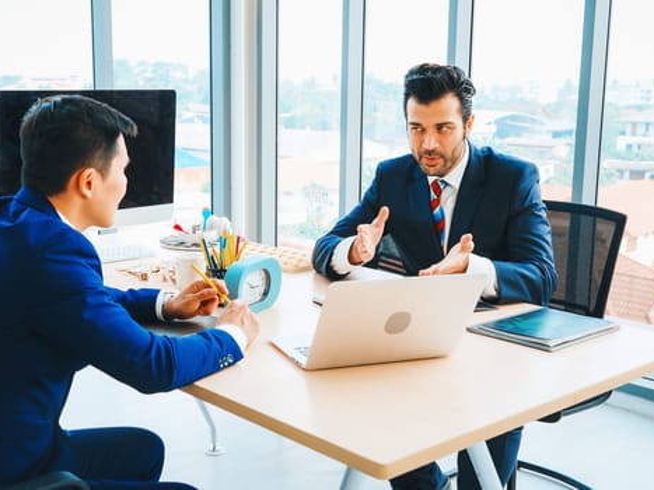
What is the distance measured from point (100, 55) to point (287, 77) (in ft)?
3.25

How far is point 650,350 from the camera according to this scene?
5.66 ft

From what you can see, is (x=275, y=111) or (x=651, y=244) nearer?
(x=651, y=244)

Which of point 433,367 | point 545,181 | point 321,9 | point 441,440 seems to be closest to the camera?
point 441,440

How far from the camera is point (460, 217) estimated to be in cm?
228

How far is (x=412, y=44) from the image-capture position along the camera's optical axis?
380cm

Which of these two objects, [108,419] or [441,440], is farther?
[108,419]

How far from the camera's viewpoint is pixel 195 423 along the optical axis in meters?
3.10

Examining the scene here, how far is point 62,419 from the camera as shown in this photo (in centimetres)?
308

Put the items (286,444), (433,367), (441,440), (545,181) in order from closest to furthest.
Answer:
(441,440) → (433,367) → (286,444) → (545,181)

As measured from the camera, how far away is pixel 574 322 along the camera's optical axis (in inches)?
73.1

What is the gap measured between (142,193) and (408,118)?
0.88m

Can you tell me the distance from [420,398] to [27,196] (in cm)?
76

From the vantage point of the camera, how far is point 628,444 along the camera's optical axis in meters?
2.97

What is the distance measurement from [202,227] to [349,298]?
3.65ft

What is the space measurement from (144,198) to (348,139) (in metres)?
1.67

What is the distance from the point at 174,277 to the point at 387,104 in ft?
6.66

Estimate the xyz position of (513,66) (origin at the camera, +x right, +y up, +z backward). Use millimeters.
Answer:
(739, 708, -3421)

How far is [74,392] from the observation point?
11.0ft

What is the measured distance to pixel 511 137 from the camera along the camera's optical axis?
3.48 meters

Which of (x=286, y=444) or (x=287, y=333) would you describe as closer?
(x=287, y=333)

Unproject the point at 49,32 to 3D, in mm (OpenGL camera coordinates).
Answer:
(-1216, 930, -3753)

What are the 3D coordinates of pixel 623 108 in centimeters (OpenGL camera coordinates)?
(109, 50, -319)
